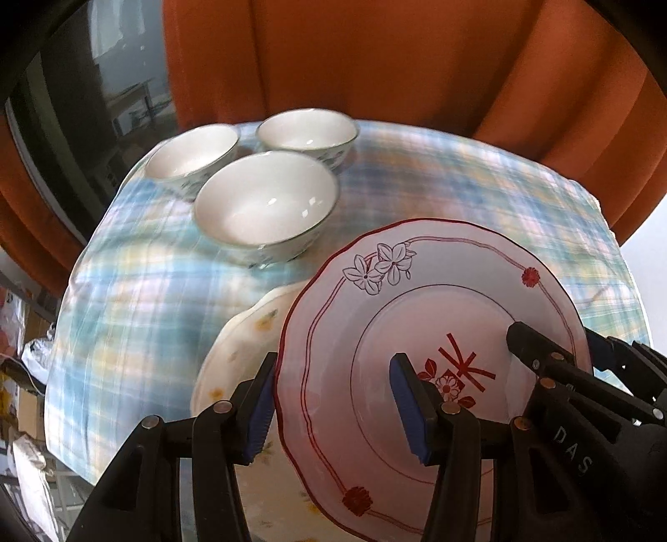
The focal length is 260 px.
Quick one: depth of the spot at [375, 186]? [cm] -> 31.3
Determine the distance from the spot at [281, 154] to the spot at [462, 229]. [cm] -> 18.2
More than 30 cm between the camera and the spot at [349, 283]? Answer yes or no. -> no
